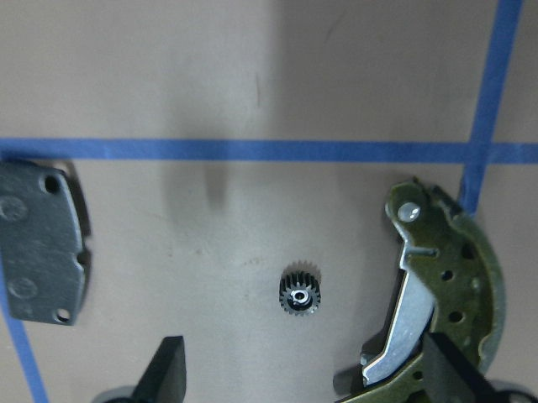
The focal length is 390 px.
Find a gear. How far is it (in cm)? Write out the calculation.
Location: (299, 293)
Endpoints: (299, 262), (299, 315)
Apparent size = 315 − 262 = 53 px
Actual size ≈ 2.9 cm
Distance = focal length × actual size / apparent size = 390 × 2.9 / 53 = 21.3 cm
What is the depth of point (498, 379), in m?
0.236
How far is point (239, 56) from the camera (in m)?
0.164
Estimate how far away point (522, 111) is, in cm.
17.1
